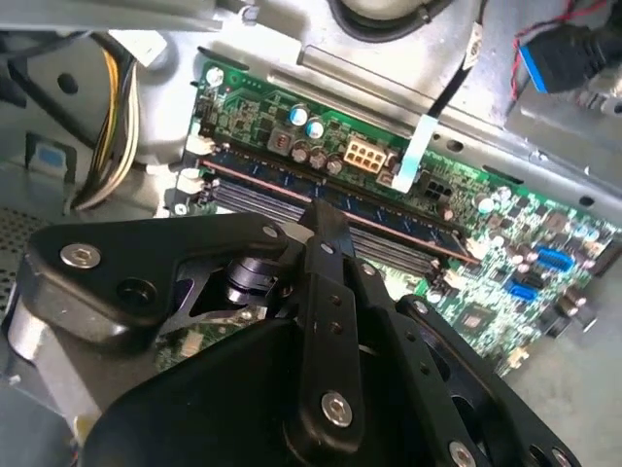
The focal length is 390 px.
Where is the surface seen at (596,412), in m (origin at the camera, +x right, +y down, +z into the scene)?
(0.153, 0.095, 0.203)

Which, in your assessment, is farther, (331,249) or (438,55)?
(438,55)

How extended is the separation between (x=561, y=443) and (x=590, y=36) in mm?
127

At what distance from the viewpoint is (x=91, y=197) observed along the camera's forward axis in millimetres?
197

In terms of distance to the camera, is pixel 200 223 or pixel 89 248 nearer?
pixel 89 248

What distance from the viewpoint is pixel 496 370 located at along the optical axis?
263 millimetres

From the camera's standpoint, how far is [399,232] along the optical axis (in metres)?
0.179

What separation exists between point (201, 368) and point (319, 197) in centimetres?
11.7

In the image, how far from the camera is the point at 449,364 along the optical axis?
101 millimetres

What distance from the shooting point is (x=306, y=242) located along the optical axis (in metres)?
0.124

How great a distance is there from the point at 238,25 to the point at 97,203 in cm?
11.9

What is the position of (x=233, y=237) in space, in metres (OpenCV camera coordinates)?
(-0.020, 0.001, 0.098)

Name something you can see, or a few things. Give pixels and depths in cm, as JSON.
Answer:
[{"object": "ram", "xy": [388, 219], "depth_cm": 18.5}]

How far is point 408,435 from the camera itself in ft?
0.222

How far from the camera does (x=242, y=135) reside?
0.192 m

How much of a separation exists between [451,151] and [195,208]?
5.47 inches

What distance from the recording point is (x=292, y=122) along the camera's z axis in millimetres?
181

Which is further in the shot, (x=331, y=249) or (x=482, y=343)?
(x=482, y=343)
